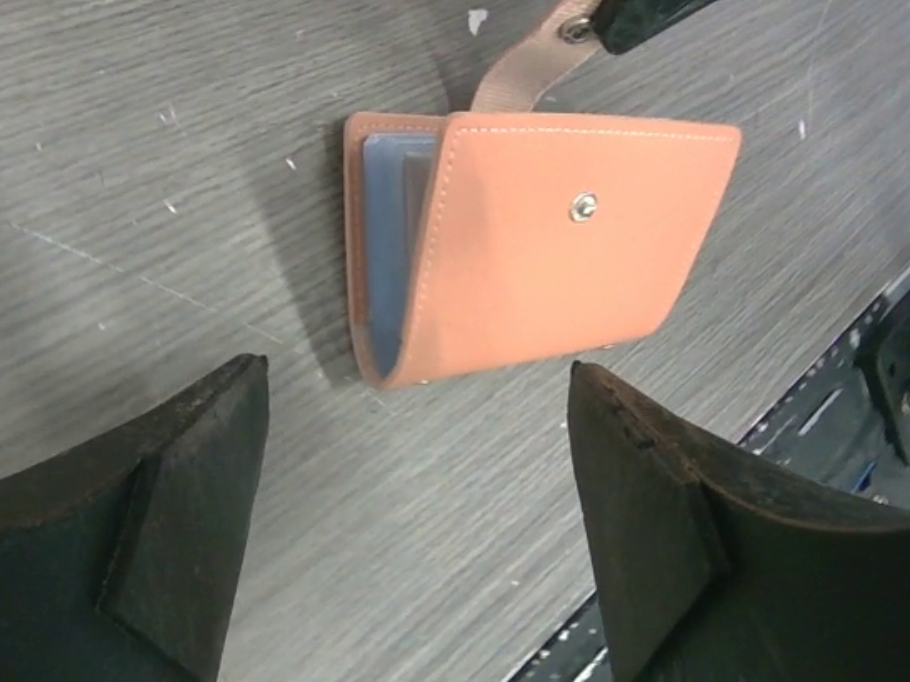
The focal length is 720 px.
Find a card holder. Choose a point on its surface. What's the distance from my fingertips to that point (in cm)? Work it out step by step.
Where the fingertips would meet: at (415, 373), depth ≈ 14.9 cm
Card holder: at (529, 215), depth ≈ 18.2 cm
Forward = object depth − fingertip depth = 18.2 − 14.9 = 3.3 cm
Right of the fingertips ≈ 2.8 cm
Down from the fingertips ≈ -3.6 cm
Straight-line distance = √(forward² + right² + down²) = √(3.3² + 2.8² + (-3.6)²) = 5.6 cm
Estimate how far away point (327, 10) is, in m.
0.204
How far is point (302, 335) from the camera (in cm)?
19.5
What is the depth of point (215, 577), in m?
0.111
